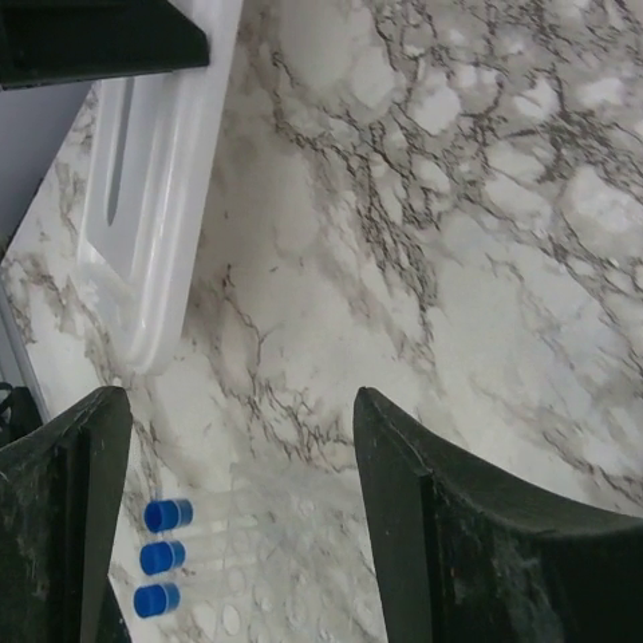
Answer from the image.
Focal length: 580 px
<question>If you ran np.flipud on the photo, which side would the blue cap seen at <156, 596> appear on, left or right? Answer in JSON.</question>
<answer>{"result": "left"}</answer>
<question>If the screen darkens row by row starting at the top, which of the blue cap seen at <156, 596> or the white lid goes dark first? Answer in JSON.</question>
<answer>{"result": "the white lid"}</answer>
